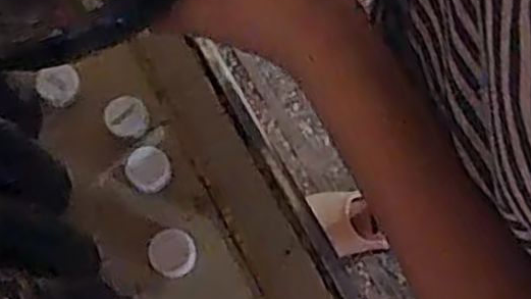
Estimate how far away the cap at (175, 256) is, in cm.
54.8
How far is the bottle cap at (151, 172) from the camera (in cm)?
57.0
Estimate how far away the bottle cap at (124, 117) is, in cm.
58.9
